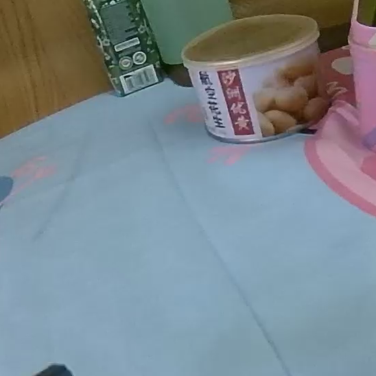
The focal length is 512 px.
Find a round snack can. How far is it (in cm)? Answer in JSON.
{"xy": [254, 78], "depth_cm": 27.4}
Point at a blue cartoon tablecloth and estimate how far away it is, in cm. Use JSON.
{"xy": [195, 246], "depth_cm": 23.8}
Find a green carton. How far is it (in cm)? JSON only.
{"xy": [120, 23], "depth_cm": 41.1}
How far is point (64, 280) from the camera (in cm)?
24.3
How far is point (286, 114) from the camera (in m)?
0.290
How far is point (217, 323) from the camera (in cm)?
20.0
